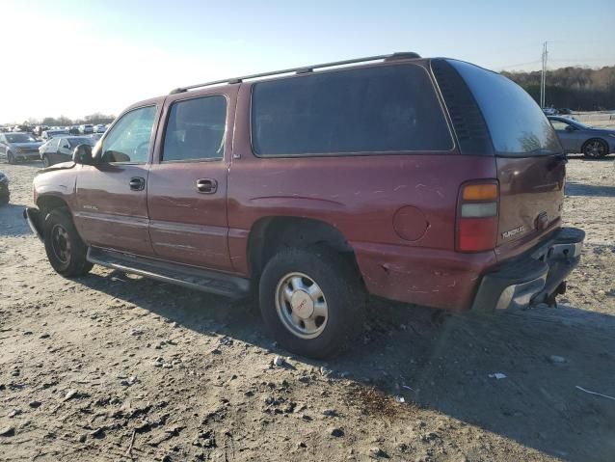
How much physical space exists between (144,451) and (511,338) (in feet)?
9.26

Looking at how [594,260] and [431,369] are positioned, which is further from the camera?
[594,260]

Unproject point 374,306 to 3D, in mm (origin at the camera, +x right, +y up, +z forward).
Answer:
(605, -678, 4335)

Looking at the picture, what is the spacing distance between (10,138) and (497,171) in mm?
28460

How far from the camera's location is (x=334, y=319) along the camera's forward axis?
330 cm

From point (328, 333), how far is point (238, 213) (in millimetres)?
1122

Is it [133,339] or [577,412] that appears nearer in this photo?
[577,412]

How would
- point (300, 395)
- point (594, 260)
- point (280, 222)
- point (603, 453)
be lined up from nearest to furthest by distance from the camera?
point (603, 453), point (300, 395), point (280, 222), point (594, 260)

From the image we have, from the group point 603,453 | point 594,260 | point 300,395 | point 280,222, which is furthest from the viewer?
point 594,260

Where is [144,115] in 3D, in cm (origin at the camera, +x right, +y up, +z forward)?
(-160, 113, 471)

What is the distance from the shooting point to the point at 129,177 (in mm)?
4532

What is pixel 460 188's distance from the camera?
268 cm

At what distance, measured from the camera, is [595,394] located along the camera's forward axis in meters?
3.04

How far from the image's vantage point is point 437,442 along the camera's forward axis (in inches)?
103

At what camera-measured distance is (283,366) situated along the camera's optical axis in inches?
136

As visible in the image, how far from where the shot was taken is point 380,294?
3134 millimetres

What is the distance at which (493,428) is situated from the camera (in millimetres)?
2716

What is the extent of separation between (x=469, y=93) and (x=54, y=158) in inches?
864

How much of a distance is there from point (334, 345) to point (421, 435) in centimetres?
91

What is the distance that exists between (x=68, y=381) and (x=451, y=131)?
3.02 metres

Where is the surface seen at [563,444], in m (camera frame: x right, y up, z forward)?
(1.37, -1.14, 2.57)

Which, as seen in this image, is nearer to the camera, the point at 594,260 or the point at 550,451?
the point at 550,451

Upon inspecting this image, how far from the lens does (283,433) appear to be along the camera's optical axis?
107 inches
